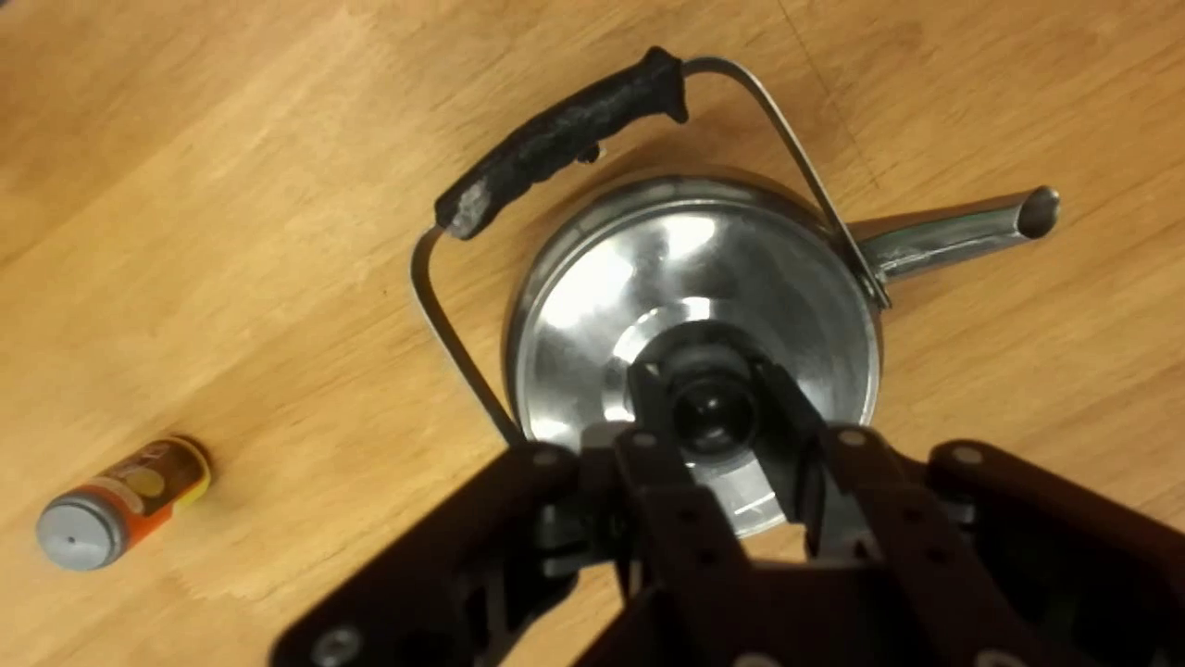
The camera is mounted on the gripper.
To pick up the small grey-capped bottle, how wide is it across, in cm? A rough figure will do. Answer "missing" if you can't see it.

3 centimeters

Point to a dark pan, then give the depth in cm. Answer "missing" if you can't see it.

missing

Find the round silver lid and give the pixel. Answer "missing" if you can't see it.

[796, 279]

